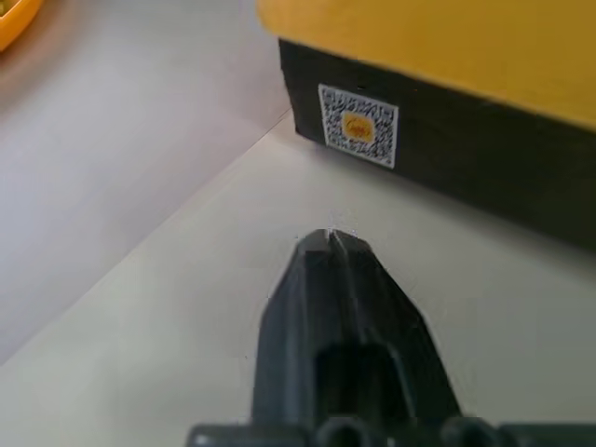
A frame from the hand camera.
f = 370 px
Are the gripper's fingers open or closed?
The gripper's fingers are closed, with their tips together.
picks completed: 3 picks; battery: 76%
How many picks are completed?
3 picks are completed.
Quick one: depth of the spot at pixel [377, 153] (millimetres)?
Roughly 115 mm.
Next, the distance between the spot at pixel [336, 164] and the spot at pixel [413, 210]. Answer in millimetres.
It comes to 32 mm.
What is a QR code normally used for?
It is normally scanned with a camera to open a link or read stored information.
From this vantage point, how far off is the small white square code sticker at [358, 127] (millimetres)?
Roughly 112 mm.
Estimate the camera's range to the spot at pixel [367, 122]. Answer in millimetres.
Depth: 108 mm.
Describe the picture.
A dark gripper points over a pale surface toward a yellow and black object with a QR code sticker, with part of an orange item in the top left corner.
